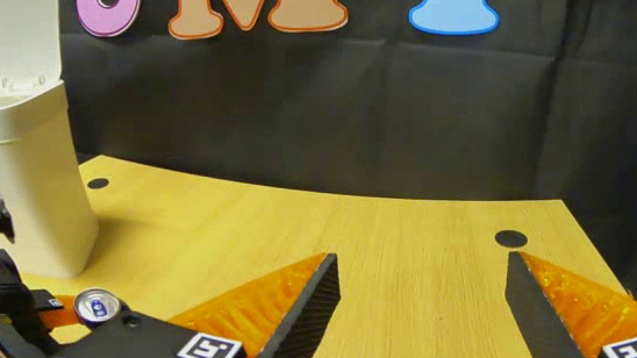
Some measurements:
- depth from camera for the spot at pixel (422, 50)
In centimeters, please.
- 60.5 centimeters.
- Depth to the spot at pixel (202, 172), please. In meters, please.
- 0.839 meters.
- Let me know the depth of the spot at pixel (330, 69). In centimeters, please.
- 66.0 centimeters.
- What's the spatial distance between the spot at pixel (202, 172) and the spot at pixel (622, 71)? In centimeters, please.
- 90.5 centimeters.
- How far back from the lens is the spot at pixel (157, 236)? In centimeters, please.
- 61.2 centimeters.
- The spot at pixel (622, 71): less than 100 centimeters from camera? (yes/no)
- Yes.
